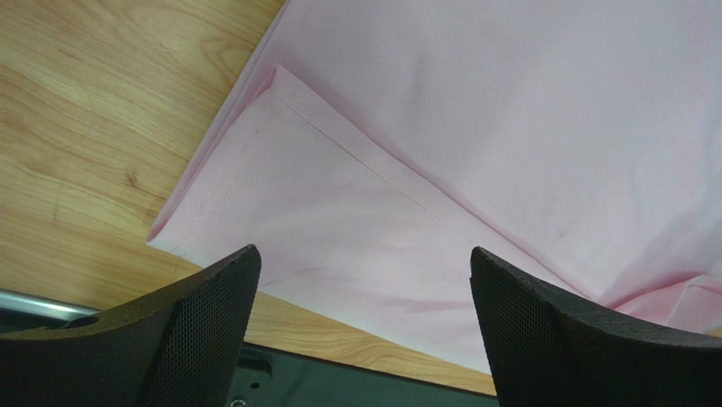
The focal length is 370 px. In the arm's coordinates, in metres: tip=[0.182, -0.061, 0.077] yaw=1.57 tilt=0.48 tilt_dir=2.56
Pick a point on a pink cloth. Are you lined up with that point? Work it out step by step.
Pink cloth: at (437, 127)
Where the gripper would land: (328, 177)
Offset right in the picture ≈ 0.068 m
Offset up in the picture ≈ 0.026 m
Picture right, in the arm's axes = (cos(yaw), sin(yaw)) = (cos(1.57), sin(1.57)) = (0.001, 1.000)
Picture up, in the arm's axes = (-sin(yaw), cos(yaw)) = (-1.000, 0.001)
Move = offset right · picture right + offset up · picture up = 0.068 · (0.001, 1.000) + 0.026 · (-1.000, 0.001) = (-0.026, 0.068) m
New position = tip + move = (0.182, -0.061) + (-0.026, 0.068) = (0.156, 0.007) m
Distance to move = √((-0.026)² + 0.068²) = 0.073 m
Lined up (within 0.02 m)? 0.073 ≥ 0.02, so no
